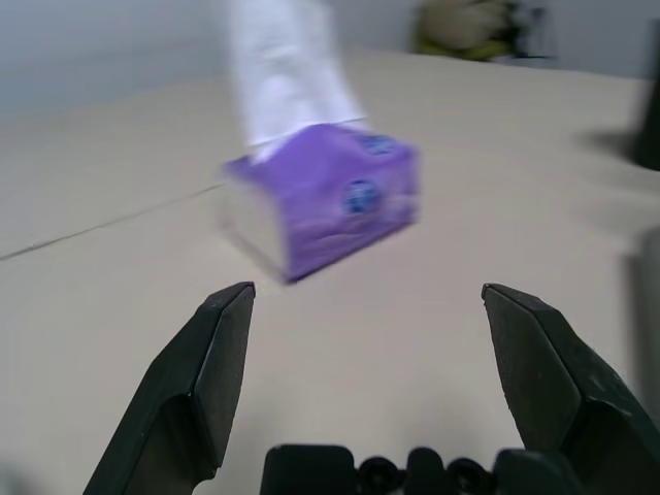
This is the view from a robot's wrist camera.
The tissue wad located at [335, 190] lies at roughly 253 mm from the camera.
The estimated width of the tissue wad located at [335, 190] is 86 mm.
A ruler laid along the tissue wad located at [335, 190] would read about 144 mm.
